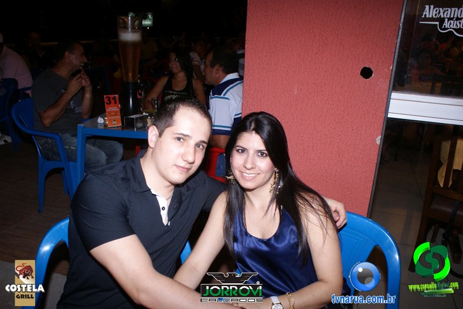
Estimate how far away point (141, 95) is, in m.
3.15
